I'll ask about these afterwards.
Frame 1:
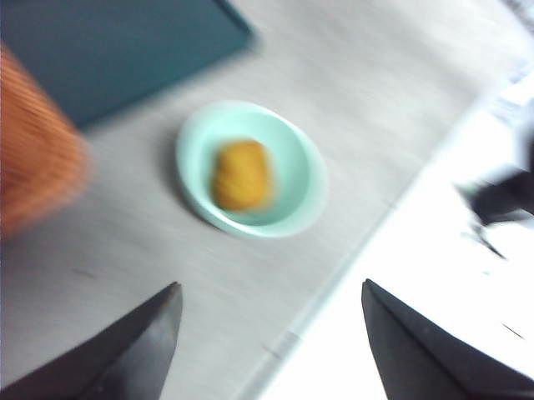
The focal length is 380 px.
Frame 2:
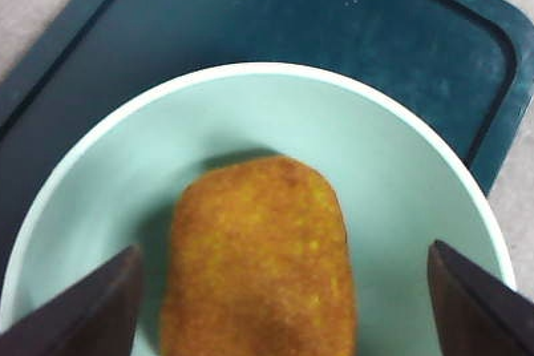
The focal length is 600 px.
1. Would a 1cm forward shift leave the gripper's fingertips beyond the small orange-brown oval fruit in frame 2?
no
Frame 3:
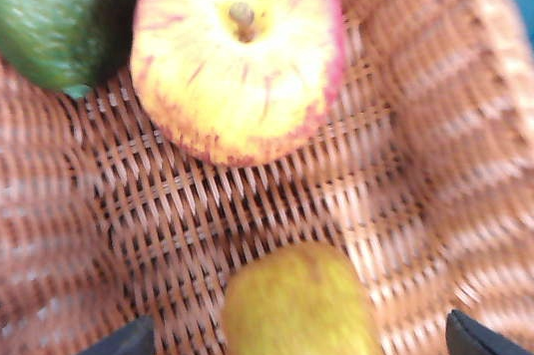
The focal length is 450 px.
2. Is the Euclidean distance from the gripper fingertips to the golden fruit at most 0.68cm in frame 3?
no
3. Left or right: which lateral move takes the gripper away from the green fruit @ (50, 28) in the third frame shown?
right
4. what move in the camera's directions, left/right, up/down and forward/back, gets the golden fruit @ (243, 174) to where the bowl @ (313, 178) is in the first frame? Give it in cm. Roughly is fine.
right 6cm / down 0cm / forward 2cm
